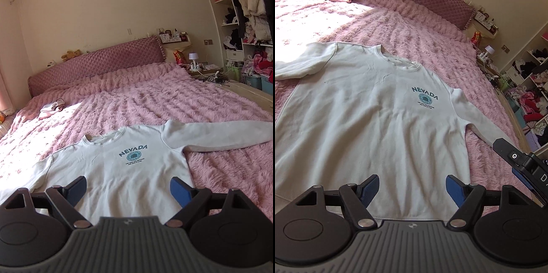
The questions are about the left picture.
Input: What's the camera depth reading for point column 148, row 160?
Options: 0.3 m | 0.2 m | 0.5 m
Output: 0.5 m
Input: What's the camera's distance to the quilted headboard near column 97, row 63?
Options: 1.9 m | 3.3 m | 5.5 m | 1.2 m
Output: 1.9 m
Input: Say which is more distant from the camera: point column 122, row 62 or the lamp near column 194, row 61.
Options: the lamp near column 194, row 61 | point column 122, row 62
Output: point column 122, row 62
